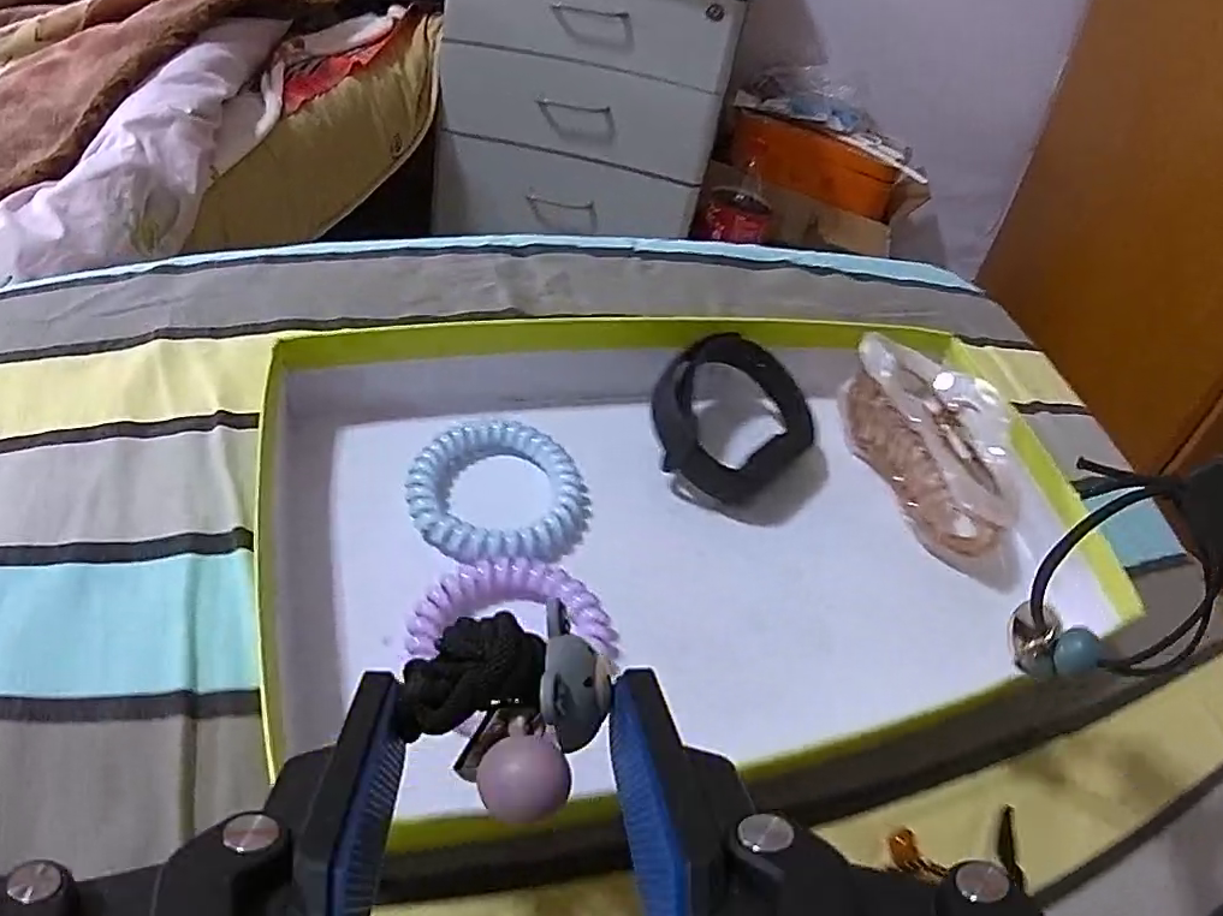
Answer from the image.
**If this photo is mirrored horizontally, which side of the lilac ball will the black wristband be on, right or left? Answer in JSON.**
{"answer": "left"}

**If the image is covered over from the top downward, is the lilac ball hidden before the black wristband? Answer in JSON.**
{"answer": "no"}

**If the lilac ball were picked up and set down right beside the black wristband, would it have moved mostly toward the camera or away from the camera? Answer in JSON.**
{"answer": "away from the camera"}

**Held up at the same distance, which would hide a larger area of the wall behind it, the black wristband or the lilac ball? Answer in JSON.**
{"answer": "the black wristband"}

**Assuming they are the same real size, which would fill less of this camera's frame, the black wristband or the lilac ball? Answer in JSON.**
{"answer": "the black wristband"}

**Would the black wristband take up less room on the table than the lilac ball? Answer in JSON.**
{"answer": "no"}

